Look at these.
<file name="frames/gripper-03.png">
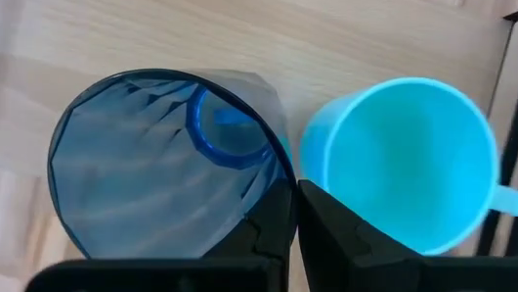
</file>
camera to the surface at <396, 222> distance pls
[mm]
178 mm.
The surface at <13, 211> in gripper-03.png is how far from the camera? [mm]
236 mm.
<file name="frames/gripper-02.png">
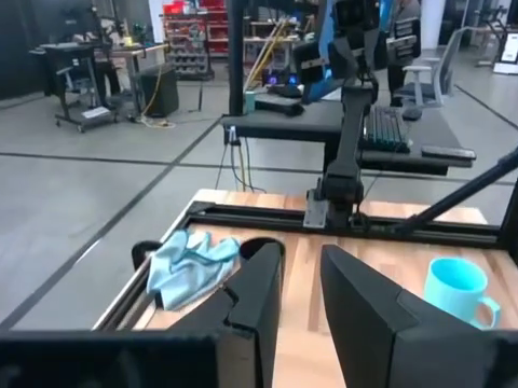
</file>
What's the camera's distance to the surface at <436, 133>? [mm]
1062 mm.
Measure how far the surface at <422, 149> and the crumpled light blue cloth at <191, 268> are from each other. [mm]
718 mm.
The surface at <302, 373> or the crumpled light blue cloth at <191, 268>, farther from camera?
The crumpled light blue cloth at <191, 268>.
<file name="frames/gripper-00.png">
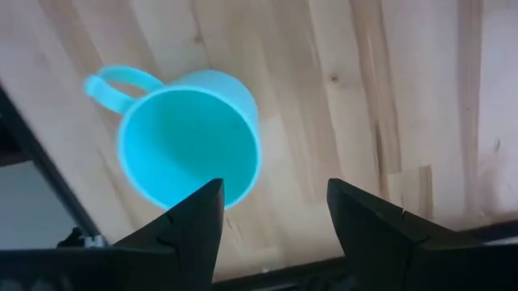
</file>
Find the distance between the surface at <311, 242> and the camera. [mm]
297 mm.
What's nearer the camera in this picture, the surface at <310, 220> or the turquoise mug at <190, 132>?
The turquoise mug at <190, 132>.
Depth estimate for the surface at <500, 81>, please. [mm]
225 mm.
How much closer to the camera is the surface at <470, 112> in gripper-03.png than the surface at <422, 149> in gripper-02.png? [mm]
826 mm.
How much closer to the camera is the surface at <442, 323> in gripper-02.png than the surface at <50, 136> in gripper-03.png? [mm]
168 mm.
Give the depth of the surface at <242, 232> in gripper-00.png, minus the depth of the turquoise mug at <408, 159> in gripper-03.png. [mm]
97 mm.
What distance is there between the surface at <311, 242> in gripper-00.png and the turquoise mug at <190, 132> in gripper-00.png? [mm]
182 mm.
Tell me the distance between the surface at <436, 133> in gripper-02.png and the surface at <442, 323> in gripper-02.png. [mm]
1149 mm.
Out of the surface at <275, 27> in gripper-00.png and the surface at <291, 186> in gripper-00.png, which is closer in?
The surface at <275, 27> in gripper-00.png.
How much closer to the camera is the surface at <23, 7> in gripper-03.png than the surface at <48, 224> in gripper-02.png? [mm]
2147 mm.
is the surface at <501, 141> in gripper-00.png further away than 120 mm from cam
Yes.
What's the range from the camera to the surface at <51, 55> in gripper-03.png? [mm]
222 mm.
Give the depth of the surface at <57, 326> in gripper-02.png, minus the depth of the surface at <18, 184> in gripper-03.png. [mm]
1375 mm.
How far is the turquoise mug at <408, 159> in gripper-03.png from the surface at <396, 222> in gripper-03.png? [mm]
42 mm.
